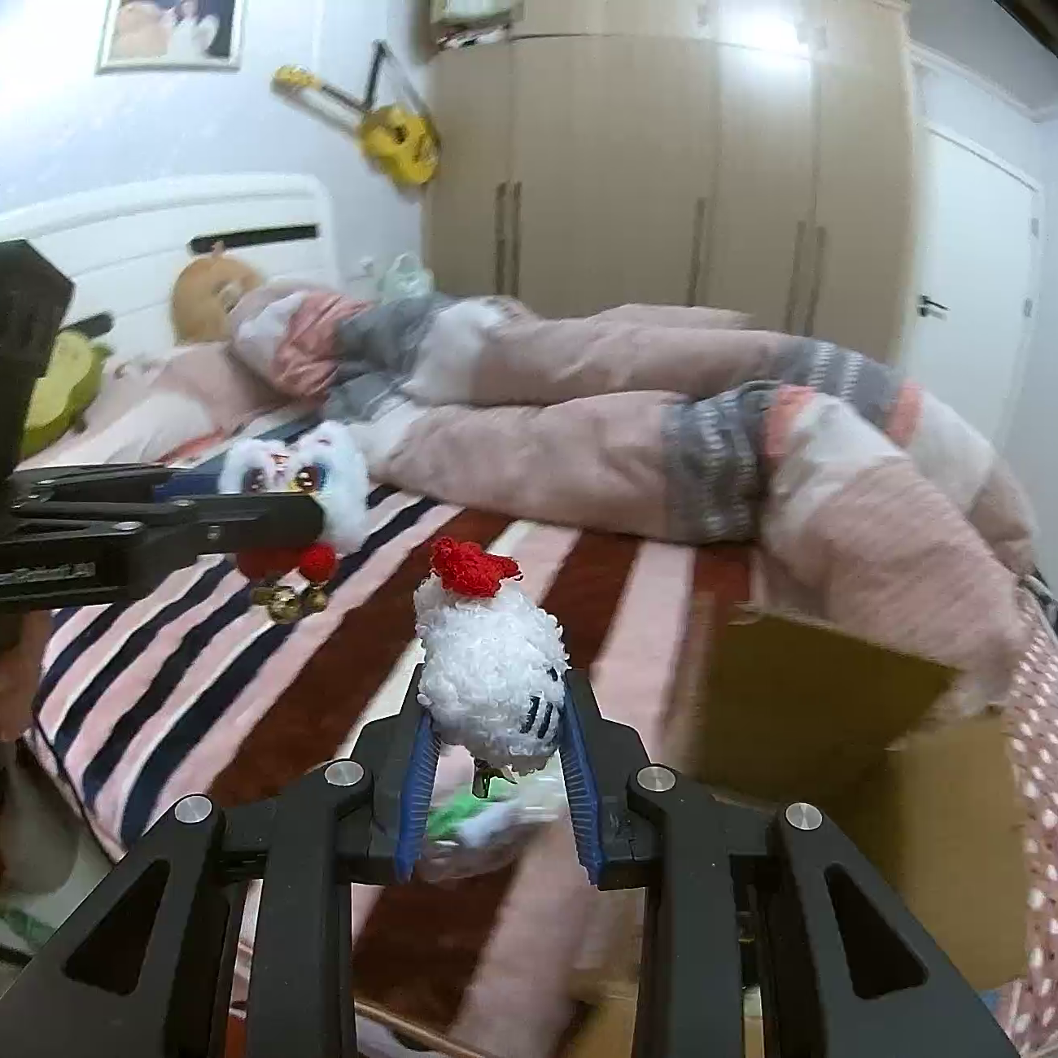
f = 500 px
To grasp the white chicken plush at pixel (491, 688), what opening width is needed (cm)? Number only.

3.3

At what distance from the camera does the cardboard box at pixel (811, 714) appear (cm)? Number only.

20.3

